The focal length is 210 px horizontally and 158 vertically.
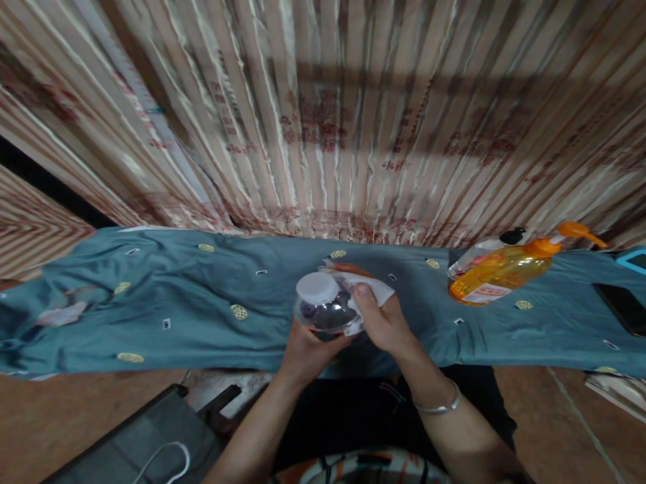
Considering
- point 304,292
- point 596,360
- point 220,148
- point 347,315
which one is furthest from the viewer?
point 220,148

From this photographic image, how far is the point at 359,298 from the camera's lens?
0.721 feet

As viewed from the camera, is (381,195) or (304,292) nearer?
(304,292)

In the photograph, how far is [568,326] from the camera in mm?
368

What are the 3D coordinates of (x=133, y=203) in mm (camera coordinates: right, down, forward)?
(-785, -214, 1073)

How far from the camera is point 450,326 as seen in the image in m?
0.38

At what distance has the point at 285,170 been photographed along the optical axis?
3.039ft

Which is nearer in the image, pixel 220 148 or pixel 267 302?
pixel 267 302

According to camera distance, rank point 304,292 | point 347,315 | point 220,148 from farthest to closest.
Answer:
1. point 220,148
2. point 347,315
3. point 304,292

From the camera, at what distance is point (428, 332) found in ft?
1.22

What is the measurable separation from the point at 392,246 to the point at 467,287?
22.6cm

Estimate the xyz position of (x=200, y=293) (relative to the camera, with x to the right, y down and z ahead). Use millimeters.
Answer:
(-237, 136, 468)

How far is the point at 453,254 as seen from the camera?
0.53 metres

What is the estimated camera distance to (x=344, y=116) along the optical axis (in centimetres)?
72.1

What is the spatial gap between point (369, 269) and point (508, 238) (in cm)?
29.5

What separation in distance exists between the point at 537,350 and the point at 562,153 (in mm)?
873

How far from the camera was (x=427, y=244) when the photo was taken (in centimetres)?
101.1

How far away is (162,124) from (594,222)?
70.37 inches

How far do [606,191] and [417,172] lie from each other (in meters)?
0.82

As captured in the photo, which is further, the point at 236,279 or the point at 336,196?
the point at 336,196

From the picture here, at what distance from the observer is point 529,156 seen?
0.67m

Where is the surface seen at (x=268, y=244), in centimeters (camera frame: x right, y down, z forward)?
(-13.1, 1.1, 56.9)

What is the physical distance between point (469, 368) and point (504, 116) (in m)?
0.91
